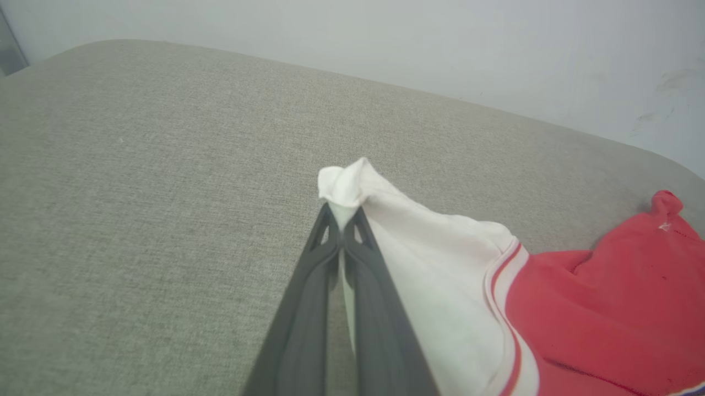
true distance the point at (262, 28) to the point at (381, 62) (inches): 9.6
true distance the point at (188, 202) to the point at (243, 324) (inches): 3.5
true distance the point at (231, 203) to the point at (145, 234) (inches): 2.0
the point at (231, 203) rearward offset from the point at (145, 234) (inches): 1.0
